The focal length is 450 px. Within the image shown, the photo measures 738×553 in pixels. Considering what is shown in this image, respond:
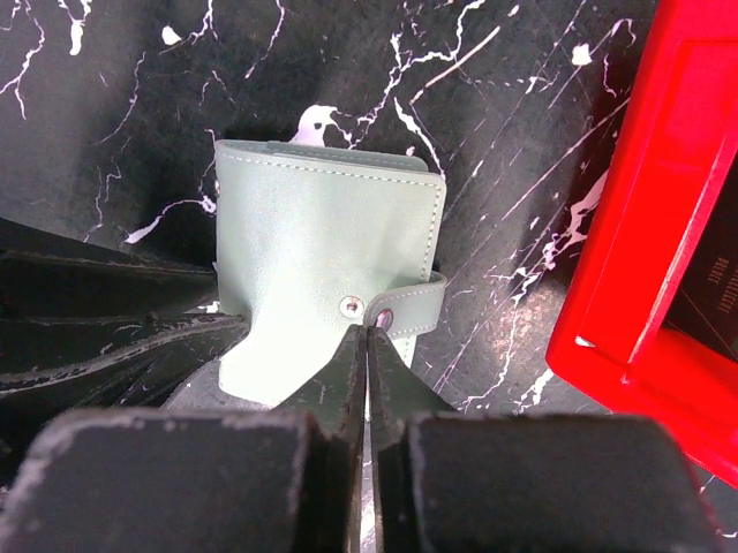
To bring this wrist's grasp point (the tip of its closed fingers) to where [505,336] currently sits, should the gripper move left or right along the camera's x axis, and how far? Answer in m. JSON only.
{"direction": "right", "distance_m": 0.057}

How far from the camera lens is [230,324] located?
0.532 feet

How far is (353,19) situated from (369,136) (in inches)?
1.46

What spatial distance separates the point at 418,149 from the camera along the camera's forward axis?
160 mm

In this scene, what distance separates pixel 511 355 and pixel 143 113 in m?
0.17

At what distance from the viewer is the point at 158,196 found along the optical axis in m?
0.17

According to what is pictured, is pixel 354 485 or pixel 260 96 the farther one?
pixel 260 96

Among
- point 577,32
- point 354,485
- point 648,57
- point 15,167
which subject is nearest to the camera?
point 354,485

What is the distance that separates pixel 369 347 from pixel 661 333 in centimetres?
10.5

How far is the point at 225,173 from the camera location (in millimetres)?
155

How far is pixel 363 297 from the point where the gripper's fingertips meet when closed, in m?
0.02

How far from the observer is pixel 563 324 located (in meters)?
0.15

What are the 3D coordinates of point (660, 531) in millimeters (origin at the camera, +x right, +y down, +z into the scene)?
(19, 17, 30)

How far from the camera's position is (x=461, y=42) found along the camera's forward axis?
146 mm

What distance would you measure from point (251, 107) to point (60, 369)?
4.04 inches

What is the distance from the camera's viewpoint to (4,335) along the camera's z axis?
9.7 centimetres

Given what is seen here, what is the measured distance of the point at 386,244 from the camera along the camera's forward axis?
0.517 feet

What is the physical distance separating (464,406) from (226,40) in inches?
6.77

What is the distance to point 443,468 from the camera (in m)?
0.03

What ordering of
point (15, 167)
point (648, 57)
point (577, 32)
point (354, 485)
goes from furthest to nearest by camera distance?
point (15, 167) > point (577, 32) > point (648, 57) > point (354, 485)

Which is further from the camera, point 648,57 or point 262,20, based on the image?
point 262,20

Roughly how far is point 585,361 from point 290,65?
13.9 cm

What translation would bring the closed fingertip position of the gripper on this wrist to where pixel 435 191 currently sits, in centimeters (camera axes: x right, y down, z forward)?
(2.2, -4.9, 0.1)

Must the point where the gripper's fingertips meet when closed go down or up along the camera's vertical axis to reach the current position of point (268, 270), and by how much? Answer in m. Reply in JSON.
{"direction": "up", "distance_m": 0.023}

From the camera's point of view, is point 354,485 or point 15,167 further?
point 15,167

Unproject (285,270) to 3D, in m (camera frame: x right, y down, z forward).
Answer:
(-0.032, -0.004, 0.164)

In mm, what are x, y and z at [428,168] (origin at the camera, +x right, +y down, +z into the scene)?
(20, -40, 162)
